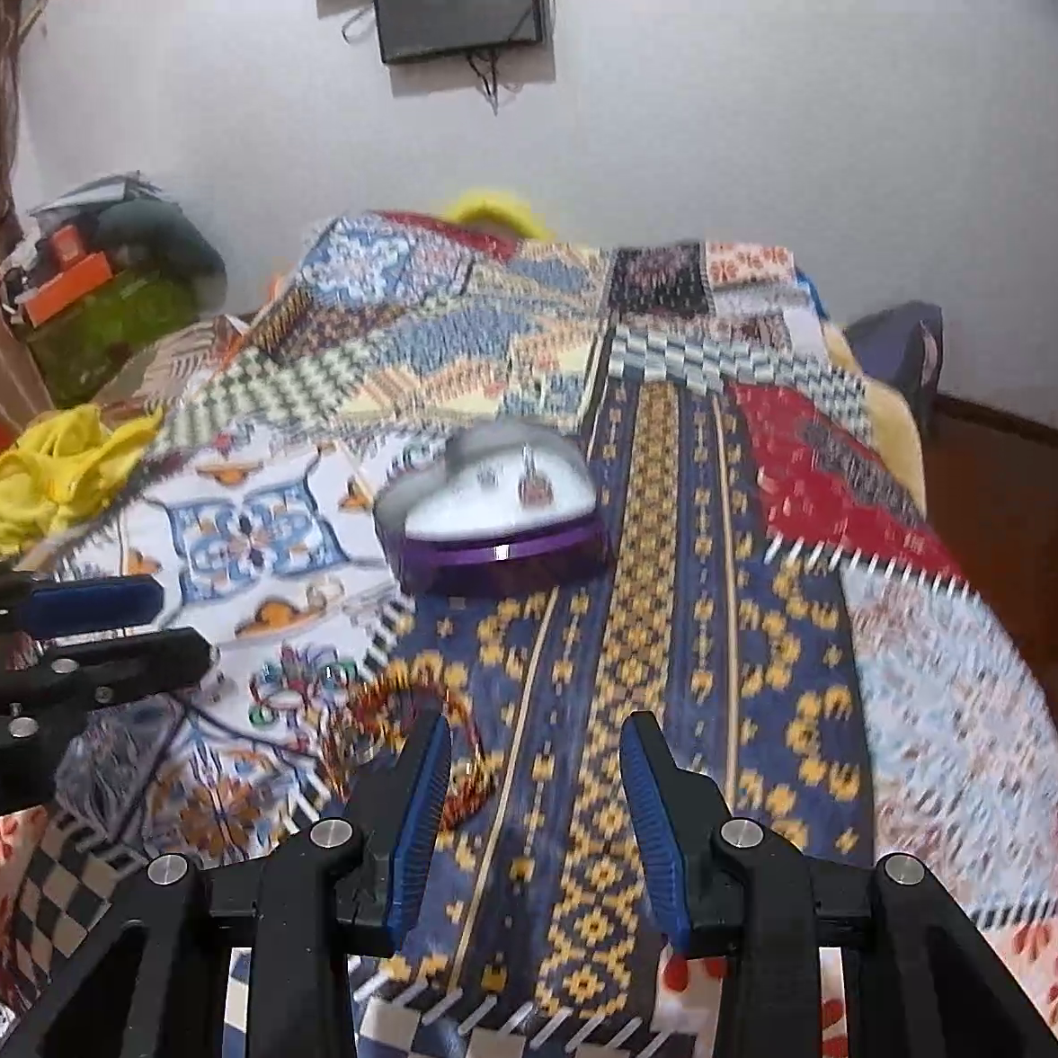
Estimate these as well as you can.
When the heart-shaped jewelry box seen at <488, 543> is moved to the yellow cloth seen at <68, 466>, does it go right or left in the photo?
left
Look at the yellow cloth seen at <68, 466>. Is the heart-shaped jewelry box seen at <488, 543> closer to the camera than that, or farther?
closer
Is the 20 centimetres finger gap too small to fit the heart-shaped jewelry box seen at <488, 543>? (yes/no)
no
